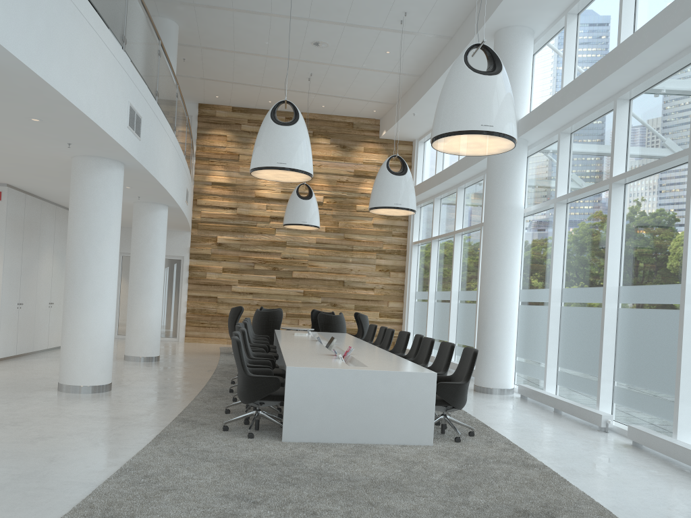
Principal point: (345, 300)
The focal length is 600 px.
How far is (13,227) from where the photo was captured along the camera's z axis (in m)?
10.7

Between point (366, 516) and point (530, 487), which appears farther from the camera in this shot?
point (530, 487)

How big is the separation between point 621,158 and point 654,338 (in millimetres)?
2423

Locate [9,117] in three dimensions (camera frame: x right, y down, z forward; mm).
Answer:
(-3475, -1896, 6181)

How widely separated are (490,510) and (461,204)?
35.0 feet

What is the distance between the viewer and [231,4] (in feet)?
35.9

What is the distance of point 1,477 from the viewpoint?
4.26 metres

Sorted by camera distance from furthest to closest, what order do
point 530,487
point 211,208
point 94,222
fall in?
point 211,208
point 94,222
point 530,487

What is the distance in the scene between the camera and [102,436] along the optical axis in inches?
221

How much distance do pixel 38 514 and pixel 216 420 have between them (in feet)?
9.77

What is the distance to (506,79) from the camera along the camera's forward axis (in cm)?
597

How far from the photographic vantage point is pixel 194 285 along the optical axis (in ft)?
55.0

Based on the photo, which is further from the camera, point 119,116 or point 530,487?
point 119,116

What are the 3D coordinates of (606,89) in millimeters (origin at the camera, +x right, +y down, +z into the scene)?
(3327, -2687, 7615)

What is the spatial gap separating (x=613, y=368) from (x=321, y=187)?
11011mm

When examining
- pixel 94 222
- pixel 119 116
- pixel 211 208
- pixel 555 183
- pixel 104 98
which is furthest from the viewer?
pixel 211 208

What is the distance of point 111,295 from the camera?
803cm

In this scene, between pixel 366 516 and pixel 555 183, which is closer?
pixel 366 516

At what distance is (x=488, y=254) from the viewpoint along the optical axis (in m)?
10.1

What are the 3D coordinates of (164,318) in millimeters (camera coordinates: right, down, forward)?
(-5070, 494, 16807)

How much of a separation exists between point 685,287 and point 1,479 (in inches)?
250

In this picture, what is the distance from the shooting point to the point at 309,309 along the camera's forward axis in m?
17.1

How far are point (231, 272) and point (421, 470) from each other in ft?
41.4
